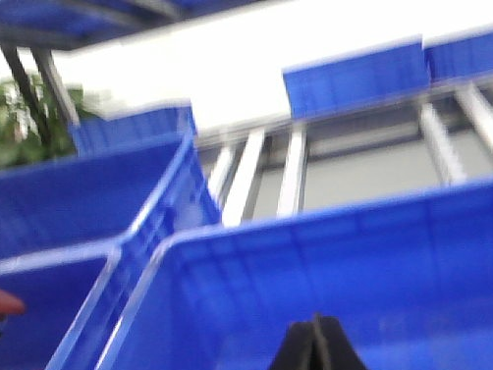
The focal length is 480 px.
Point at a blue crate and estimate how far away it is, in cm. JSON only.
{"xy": [360, 80], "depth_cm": 144.8}
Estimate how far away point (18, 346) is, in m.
0.63
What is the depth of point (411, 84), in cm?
143.8
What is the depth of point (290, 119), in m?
1.18
